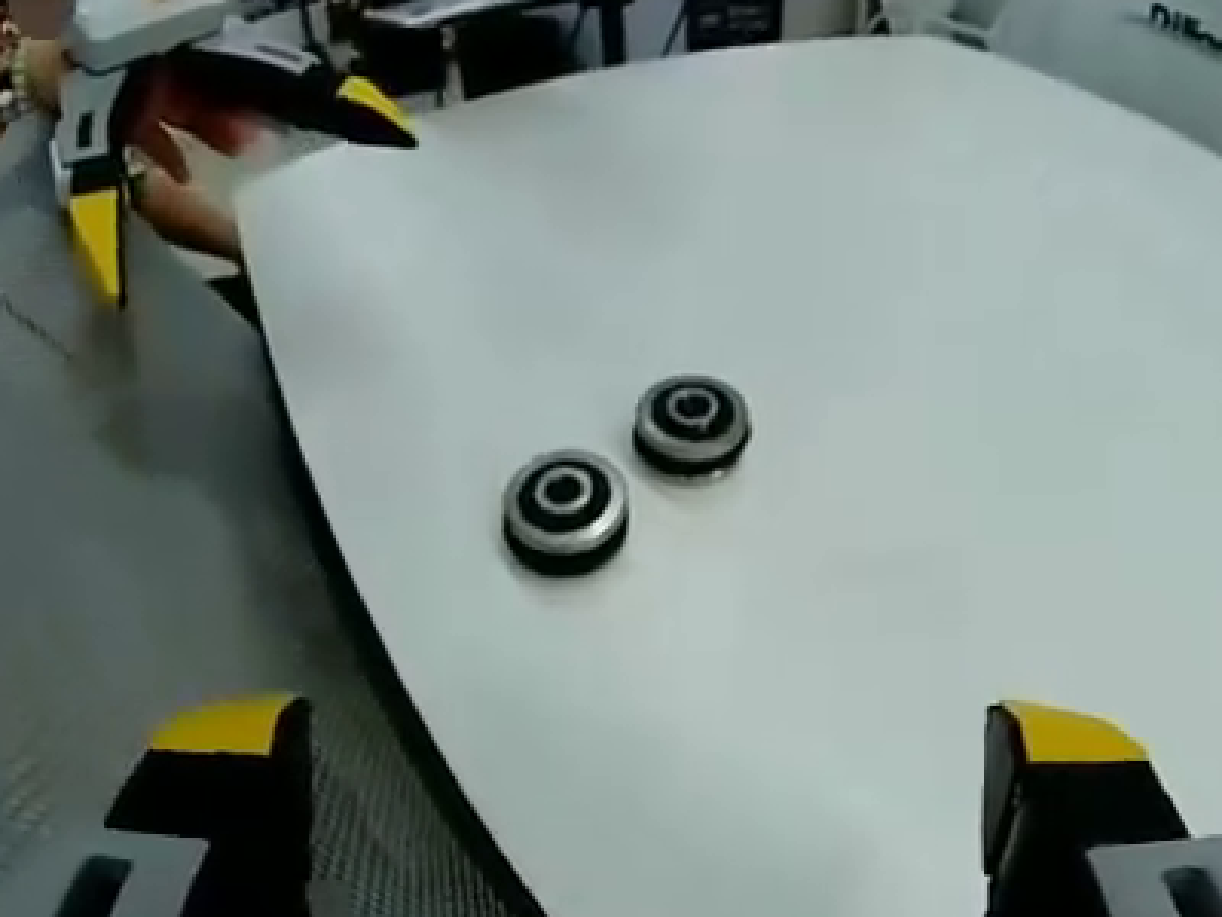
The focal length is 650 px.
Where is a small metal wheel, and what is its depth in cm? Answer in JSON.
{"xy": [569, 496], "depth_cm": 21.4}
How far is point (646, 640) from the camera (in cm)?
19.4
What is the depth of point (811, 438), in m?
0.257
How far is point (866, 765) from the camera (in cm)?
15.9
